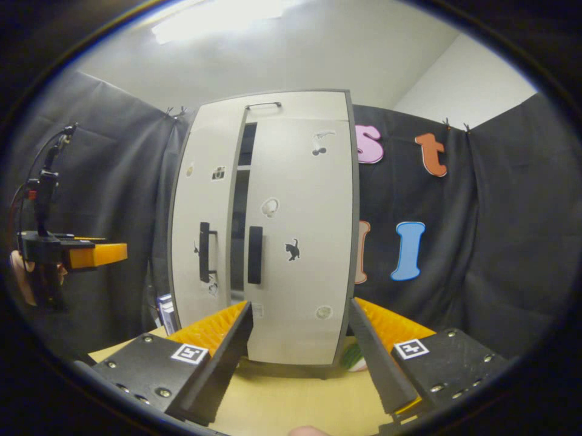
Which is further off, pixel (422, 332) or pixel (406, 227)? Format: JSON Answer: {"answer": "pixel (406, 227)"}
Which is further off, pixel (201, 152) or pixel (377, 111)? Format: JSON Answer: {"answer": "pixel (377, 111)"}
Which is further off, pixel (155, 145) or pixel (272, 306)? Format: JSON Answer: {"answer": "pixel (155, 145)"}
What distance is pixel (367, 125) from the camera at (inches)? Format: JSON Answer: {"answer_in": 32.5}
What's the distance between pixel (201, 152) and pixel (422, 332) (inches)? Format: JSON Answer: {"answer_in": 25.4}
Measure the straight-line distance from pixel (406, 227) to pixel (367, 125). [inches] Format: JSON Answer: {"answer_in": 23.7}
